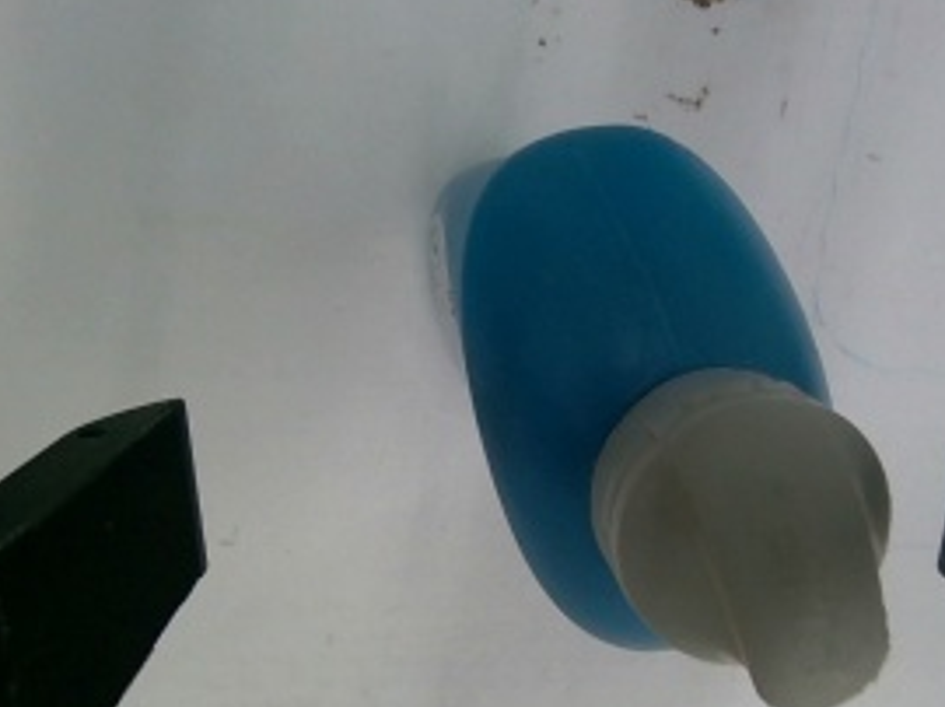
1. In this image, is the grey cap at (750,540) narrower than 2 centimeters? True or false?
False
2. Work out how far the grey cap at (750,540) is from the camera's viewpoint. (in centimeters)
7.6 centimeters
